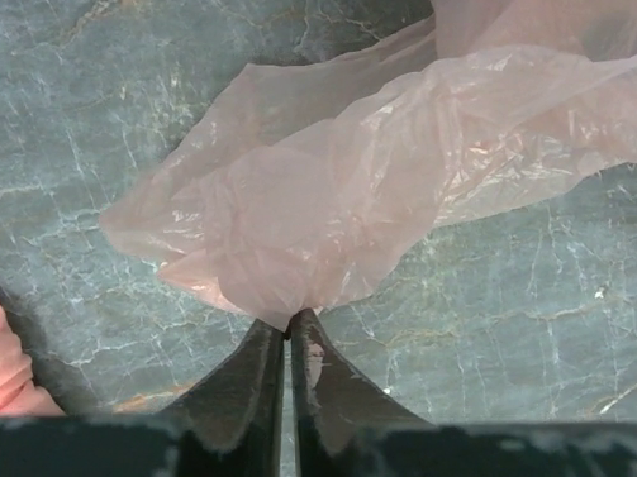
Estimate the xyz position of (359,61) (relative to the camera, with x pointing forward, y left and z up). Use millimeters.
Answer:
(207, -15, 66)

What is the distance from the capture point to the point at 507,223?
23.5 cm

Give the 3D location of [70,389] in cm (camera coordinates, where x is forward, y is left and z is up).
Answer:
(24.5, 11.4, -6.9)

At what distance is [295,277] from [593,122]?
10.4 cm

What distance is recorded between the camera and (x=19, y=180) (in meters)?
0.21

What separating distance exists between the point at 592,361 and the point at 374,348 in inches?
4.12

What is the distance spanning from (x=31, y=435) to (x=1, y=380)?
0.695 feet

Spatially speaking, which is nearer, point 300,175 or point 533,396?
point 300,175

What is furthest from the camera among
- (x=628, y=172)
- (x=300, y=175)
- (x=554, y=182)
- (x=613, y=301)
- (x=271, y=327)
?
(x=613, y=301)

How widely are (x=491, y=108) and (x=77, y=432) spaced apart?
15.8 cm

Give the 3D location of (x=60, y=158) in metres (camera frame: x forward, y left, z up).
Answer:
(0.211, 0.102, 0.031)

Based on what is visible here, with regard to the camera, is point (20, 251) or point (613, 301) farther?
point (613, 301)

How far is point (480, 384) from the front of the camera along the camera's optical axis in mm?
261

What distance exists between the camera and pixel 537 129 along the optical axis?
6.82 inches

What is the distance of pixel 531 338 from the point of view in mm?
255

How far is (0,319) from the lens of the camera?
0.22 m

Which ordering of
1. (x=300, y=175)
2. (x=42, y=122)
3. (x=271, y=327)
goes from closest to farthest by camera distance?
(x=271, y=327), (x=300, y=175), (x=42, y=122)

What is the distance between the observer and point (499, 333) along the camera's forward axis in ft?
0.83

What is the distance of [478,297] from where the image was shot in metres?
0.25

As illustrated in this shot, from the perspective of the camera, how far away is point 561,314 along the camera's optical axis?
0.828ft

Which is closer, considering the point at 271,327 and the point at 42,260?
the point at 271,327

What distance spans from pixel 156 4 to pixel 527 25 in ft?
0.42

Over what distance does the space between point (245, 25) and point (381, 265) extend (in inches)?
4.08
